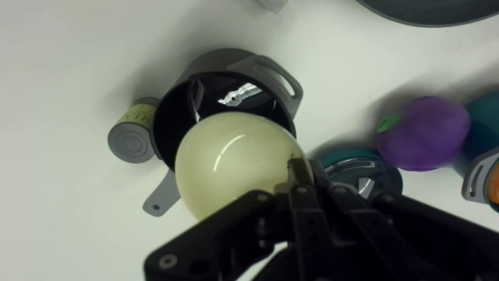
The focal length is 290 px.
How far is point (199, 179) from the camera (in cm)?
15.6
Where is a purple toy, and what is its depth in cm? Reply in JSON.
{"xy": [422, 132], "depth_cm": 26.8}
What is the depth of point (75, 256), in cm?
42.6
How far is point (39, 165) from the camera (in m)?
0.342
